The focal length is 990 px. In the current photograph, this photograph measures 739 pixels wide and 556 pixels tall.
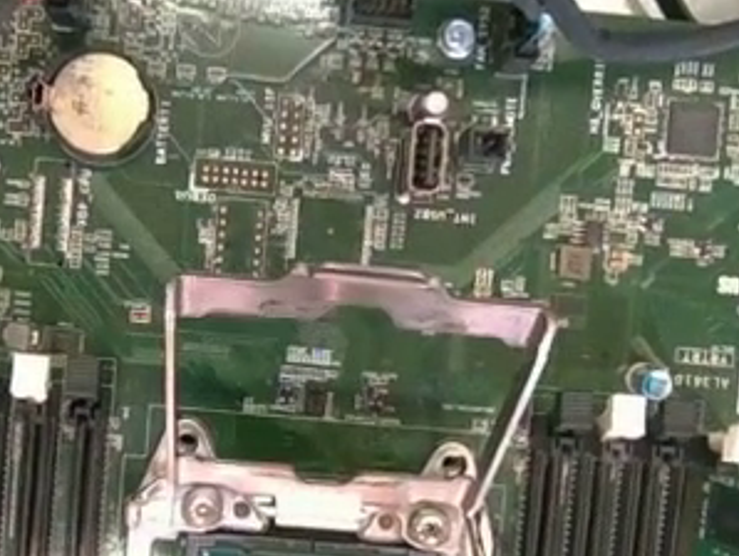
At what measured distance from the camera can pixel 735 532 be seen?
0.628 ft

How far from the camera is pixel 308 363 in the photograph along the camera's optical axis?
0.203 meters

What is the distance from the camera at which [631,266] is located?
0.212m

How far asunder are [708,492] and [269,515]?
89 millimetres

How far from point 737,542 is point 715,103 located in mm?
90

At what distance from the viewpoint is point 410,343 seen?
206 mm

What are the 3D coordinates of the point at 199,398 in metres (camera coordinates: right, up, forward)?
(-0.035, -0.025, 0.199)

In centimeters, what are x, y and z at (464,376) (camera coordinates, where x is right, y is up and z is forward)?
(2.0, -2.1, 20.7)

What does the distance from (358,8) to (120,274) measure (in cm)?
7.2

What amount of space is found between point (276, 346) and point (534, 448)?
0.058 m

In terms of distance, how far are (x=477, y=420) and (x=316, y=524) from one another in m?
0.040

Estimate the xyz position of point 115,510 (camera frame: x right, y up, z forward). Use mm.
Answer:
(-52, -48, 196)

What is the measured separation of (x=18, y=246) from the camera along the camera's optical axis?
0.196m

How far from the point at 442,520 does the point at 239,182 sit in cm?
8.0

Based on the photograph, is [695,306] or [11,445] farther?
[695,306]

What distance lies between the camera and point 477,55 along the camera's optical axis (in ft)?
0.686

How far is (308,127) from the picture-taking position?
20.4 cm

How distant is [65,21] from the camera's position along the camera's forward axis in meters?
0.198

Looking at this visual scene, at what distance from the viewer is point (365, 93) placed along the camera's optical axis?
8.12 inches
